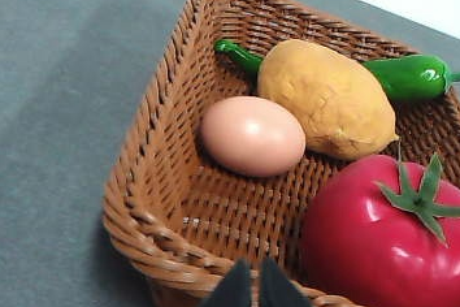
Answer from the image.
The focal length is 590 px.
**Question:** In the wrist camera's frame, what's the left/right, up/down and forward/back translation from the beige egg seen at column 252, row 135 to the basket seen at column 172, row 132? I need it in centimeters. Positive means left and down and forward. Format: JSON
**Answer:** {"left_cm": 3.7, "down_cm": -0.2, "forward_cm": -3.8}

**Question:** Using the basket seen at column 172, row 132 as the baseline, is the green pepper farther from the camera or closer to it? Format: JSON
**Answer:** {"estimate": "farther"}

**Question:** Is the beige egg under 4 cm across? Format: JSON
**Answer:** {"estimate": false}

